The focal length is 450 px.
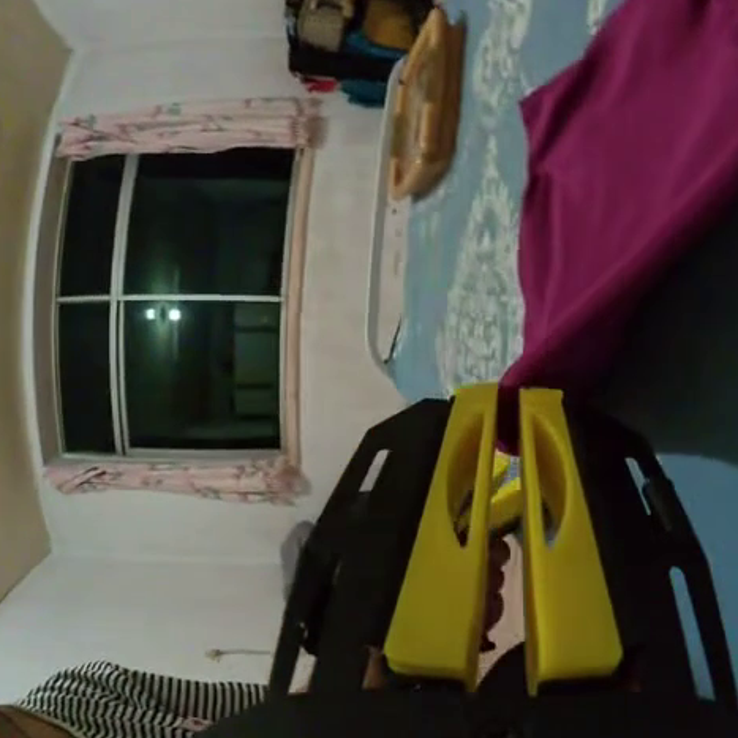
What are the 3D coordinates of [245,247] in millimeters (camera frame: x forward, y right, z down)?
(4157, -1189, -1125)

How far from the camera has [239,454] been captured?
14.096ft

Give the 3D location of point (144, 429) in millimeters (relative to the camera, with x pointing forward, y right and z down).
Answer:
(4315, -2289, 545)

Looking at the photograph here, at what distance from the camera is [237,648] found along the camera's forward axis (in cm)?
376.2

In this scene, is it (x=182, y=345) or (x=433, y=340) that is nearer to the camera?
(x=433, y=340)

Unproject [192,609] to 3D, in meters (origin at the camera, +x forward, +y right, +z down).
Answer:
(3.918, -1.861, 2.230)

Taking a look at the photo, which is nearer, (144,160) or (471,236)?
(471,236)

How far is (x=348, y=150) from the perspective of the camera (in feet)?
12.377

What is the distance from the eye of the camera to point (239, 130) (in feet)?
11.986

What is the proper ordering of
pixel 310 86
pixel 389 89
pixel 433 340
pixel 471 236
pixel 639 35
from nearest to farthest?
pixel 639 35, pixel 471 236, pixel 433 340, pixel 389 89, pixel 310 86

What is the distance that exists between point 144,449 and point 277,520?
5.100 feet

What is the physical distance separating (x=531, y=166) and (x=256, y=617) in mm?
4528

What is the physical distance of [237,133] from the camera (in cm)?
367.7

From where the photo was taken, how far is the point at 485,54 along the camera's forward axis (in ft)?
2.443

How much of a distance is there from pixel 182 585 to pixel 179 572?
125 mm

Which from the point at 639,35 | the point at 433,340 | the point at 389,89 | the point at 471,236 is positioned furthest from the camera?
the point at 389,89

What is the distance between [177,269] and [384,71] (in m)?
2.520

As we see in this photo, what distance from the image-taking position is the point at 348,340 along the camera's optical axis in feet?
12.876

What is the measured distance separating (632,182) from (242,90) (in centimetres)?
435.6

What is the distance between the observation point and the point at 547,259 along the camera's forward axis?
396 millimetres

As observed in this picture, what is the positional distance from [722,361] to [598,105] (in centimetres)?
26.2

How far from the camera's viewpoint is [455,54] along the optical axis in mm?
896

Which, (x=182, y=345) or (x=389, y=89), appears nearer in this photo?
(x=389, y=89)
